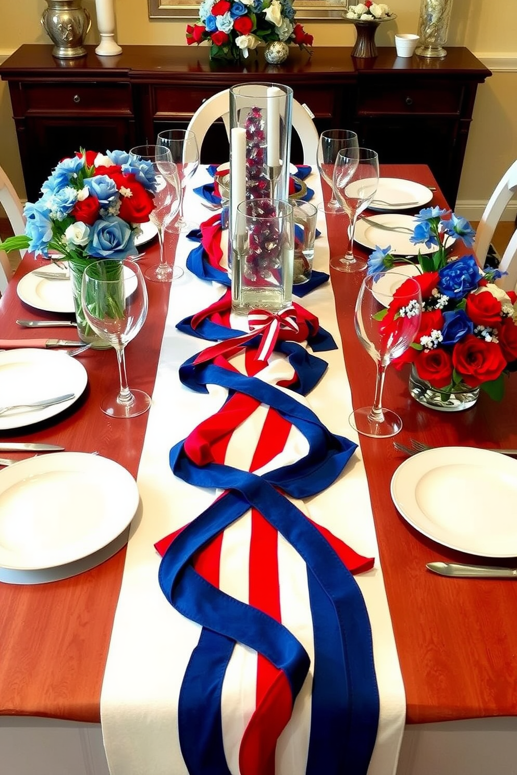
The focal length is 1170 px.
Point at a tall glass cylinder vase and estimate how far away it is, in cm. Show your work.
Location: (259, 145)
Opposite edges: (231, 272), (265, 84)
Size in pixels = √((265 − 231)² + (272 − 84)²) = 191 px
Real size ≈ 35.1 cm
Distance = focal length × real size ÷ size in pixels = 1170 × 35.1 ÷ 191 = 215.0 cm
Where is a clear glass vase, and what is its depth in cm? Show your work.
Location: (77, 304)
Opposite edges: (72, 259), (94, 348)
Size in pixels = √((94 − 72)² + (348 − 259)²) = 92 px
Real size ≈ 15.7 cm
Distance = focal length × real size ÷ size in pixels = 1170 × 15.7 ÷ 92 = 199.7 cm
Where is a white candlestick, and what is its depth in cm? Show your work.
Location: (237, 172)
Opposite edges: (230, 235), (238, 126)
Size in pixels = √((238 − 230)² + (235 − 126)²) = 109 px
Real size ≈ 19.4 cm
Distance = focal length × real size ÷ size in pixels = 1170 × 19.4 ÷ 109 = 208.2 cm
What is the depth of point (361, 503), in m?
1.70
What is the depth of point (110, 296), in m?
1.87
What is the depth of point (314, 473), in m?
1.74
